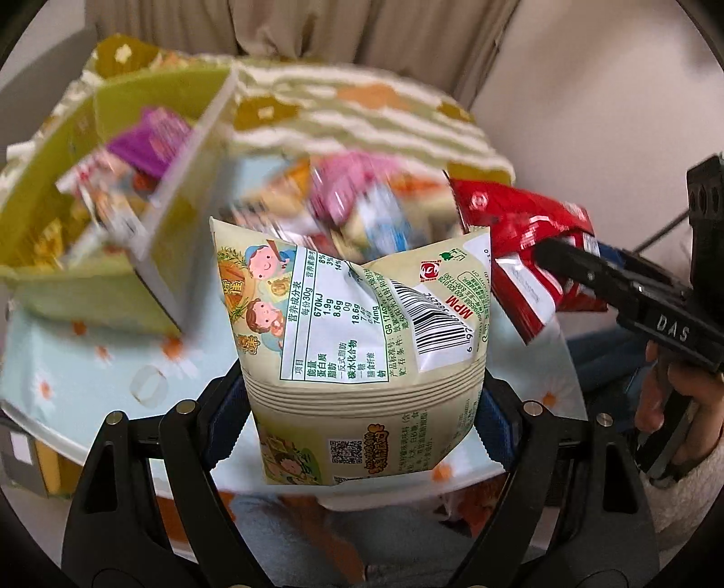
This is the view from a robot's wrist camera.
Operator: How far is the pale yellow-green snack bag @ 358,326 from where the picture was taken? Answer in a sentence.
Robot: The camera is 8.1cm from the pale yellow-green snack bag @ 358,326.
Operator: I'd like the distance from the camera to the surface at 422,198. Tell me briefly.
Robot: Depth: 24.9cm.
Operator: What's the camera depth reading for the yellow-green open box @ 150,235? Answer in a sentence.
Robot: That's 14.3cm.
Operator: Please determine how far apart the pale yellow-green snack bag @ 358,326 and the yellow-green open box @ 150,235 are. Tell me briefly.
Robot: Just about 15.9cm.
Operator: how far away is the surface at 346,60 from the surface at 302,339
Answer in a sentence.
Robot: I'd say 144.9cm.
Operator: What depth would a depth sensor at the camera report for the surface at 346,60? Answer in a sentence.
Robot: Its depth is about 102.2cm.
